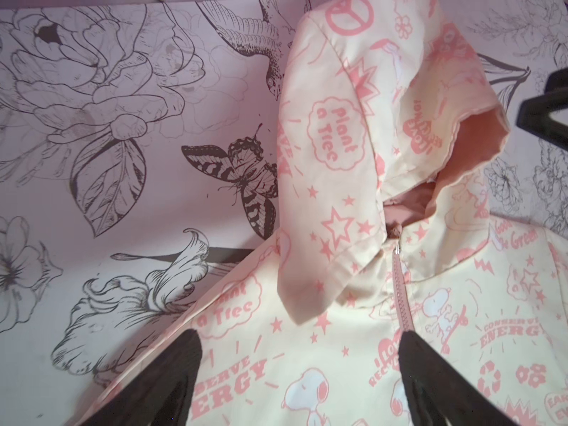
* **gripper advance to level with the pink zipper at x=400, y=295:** 94 millimeters
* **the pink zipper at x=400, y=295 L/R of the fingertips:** right
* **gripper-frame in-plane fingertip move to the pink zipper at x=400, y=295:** right 87 millimeters, down 72 millimeters
